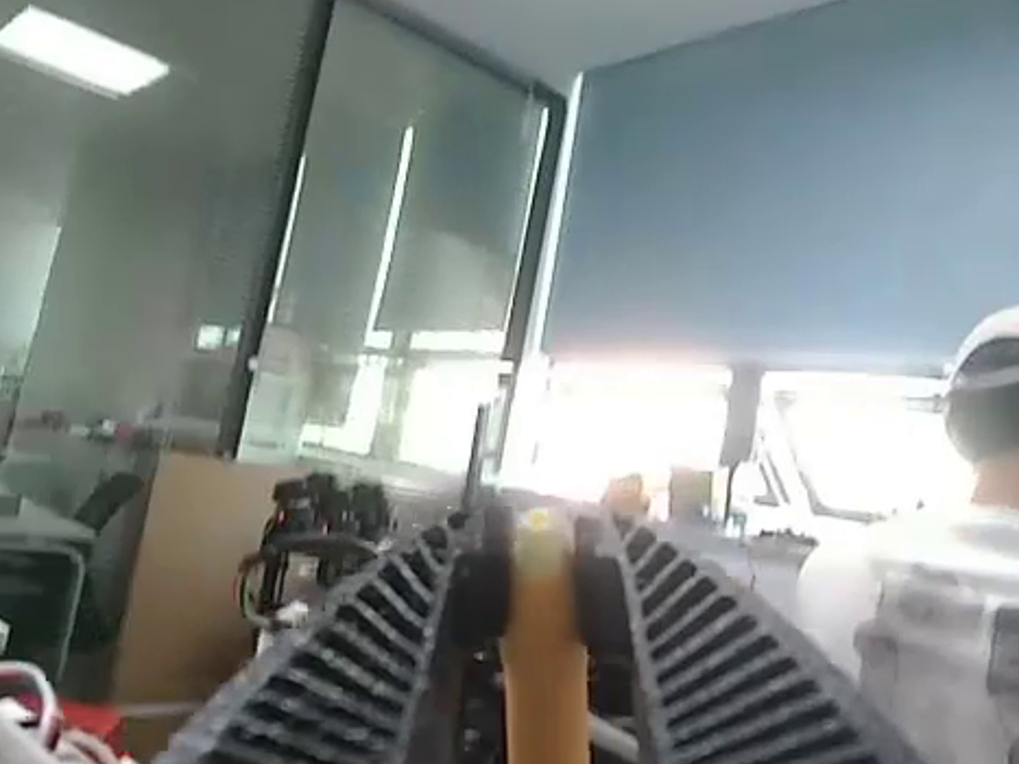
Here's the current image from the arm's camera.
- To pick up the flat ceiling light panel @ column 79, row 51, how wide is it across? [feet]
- 0.5 feet
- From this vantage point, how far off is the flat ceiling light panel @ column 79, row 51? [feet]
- 8.3 feet
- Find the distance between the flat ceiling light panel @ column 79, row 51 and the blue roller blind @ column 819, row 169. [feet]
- 6.3 feet
